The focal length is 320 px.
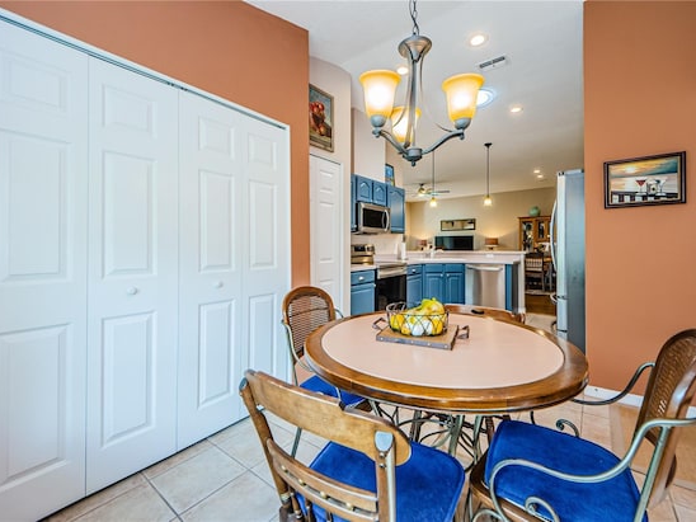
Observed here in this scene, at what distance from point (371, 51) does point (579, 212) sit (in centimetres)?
224

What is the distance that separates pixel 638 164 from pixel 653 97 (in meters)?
0.45

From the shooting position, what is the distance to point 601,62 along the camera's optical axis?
231 centimetres

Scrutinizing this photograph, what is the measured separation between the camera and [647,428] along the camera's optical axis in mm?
697

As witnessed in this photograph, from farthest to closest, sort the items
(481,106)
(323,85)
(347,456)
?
(481,106) > (323,85) > (347,456)

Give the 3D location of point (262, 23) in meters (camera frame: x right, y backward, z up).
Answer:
(-0.59, -2.22, 1.63)

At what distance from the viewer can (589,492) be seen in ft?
2.82

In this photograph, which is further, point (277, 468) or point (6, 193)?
point (6, 193)

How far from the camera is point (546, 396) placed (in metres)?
0.82

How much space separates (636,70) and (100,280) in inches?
138

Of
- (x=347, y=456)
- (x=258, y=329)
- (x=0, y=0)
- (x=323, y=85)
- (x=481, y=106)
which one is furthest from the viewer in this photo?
(x=481, y=106)

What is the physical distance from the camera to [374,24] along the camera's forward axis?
2460 millimetres

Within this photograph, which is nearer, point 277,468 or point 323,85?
point 277,468

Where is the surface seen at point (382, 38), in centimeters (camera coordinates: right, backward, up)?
(29, -264, 182)

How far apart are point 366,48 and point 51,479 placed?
11.1ft

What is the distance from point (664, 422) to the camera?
68 cm

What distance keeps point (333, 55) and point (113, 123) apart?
2.03 metres

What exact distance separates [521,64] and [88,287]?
3703 mm

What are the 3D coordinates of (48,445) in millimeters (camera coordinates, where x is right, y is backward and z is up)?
(-1266, -1382, -779)

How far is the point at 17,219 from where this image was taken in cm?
129

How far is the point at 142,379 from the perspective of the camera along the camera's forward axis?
1671 mm

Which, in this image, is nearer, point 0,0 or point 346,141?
point 0,0

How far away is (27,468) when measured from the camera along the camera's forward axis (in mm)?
1332
